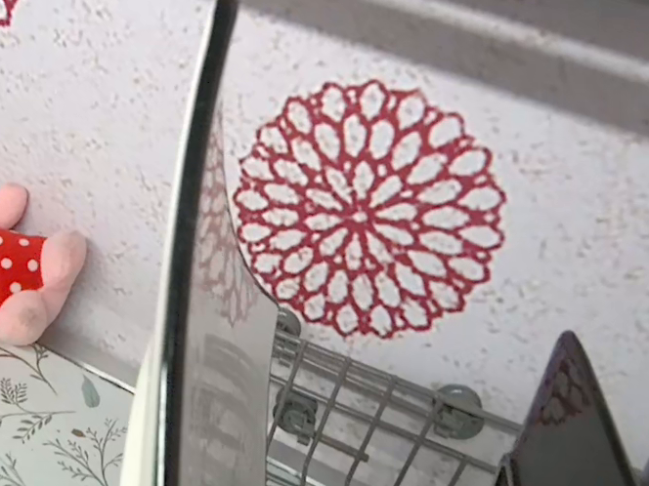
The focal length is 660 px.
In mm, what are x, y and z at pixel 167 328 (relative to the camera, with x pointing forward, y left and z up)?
(85, 21, -11)

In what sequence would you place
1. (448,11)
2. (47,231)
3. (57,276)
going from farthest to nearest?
(47,231)
(57,276)
(448,11)

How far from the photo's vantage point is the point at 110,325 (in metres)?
0.521

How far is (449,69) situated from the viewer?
410 millimetres

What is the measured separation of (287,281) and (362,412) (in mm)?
96

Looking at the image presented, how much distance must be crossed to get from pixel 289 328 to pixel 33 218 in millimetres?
221

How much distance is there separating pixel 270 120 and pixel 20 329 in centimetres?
22.4

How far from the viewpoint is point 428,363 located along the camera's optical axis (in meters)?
0.489

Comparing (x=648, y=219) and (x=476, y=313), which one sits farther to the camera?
(x=476, y=313)

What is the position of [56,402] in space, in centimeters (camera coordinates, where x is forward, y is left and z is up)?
(43.7, 18.9, -10.7)

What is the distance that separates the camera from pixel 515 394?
48.7 cm

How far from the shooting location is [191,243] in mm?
91

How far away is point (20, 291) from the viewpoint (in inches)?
17.33

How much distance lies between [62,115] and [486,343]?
1.088 ft

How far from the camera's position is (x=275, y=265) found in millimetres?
479

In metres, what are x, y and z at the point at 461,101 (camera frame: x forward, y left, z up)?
(0.416, -0.075, 0.079)

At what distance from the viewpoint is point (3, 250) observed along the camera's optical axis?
1.459 feet

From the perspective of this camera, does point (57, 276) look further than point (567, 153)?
Yes

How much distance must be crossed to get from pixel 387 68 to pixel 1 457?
331 mm

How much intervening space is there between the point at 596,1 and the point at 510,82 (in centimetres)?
5.4

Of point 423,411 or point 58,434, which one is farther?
point 423,411

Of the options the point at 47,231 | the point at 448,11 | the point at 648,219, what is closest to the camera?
the point at 448,11

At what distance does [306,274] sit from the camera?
47.8cm
